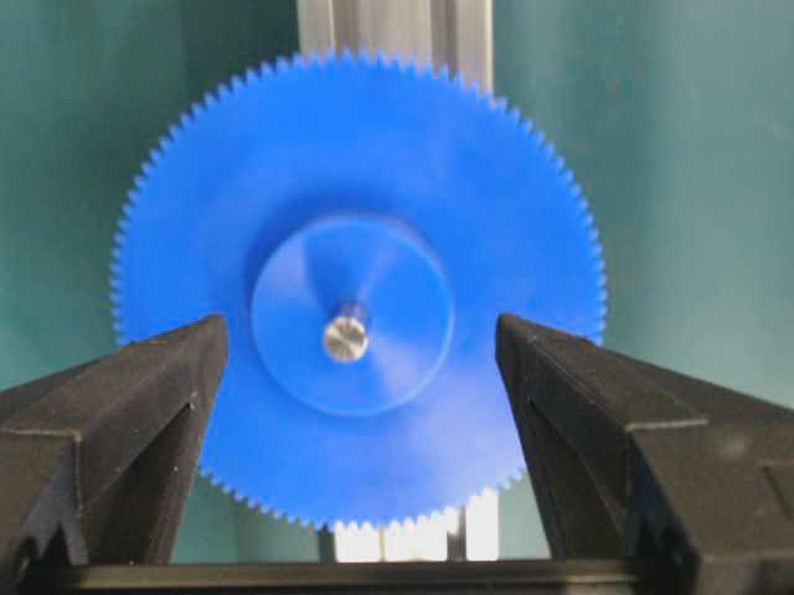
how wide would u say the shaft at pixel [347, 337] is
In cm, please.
1.2 centimeters
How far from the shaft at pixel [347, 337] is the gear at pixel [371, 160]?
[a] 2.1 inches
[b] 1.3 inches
a
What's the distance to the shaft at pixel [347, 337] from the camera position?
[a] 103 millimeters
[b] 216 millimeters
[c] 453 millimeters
b
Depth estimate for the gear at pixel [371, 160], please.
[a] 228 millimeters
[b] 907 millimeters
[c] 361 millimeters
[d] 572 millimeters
a
